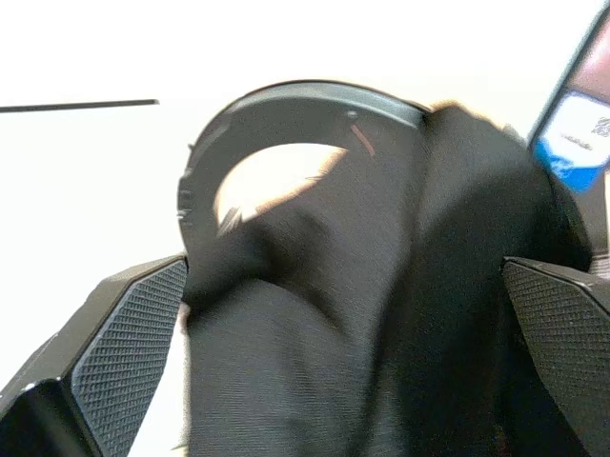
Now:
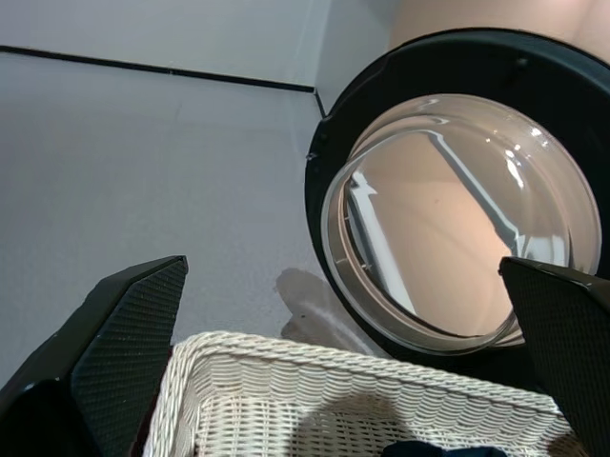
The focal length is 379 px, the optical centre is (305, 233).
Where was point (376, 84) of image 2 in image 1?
[226, 138]
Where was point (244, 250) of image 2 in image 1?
hidden
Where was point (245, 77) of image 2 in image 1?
[76, 106]
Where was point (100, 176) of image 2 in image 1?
out of view
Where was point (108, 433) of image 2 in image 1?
on the gripper
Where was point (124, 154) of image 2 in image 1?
out of view
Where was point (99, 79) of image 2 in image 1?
out of view
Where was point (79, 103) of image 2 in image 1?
out of view
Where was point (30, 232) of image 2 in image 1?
out of view
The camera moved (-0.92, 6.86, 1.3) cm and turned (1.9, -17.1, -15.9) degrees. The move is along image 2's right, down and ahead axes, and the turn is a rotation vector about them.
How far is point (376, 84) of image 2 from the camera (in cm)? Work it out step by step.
Match in image 1: (226, 138)
Lens distortion: small
With the camera's turn undone = (226, 138) rotated by (-1.9, 17.1, 15.9) degrees = (366, 150)
Parallax in y = 150 - 84 = 66 px
Pixels from centre = 150 - 233 = -83 px
Depth = (focal length * move down - pixels from centre * move ahead) / parallax = (379 * 6.86 - (-83) * 1.3) / 66 = (2599.94 - (-107.9)) / 66 = 2707.84 / 66 = 41.0 cm
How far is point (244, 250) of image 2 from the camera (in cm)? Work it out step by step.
Match in image 1: hidden, so can't triangulate
Depth by eye ~ 86.3 cm
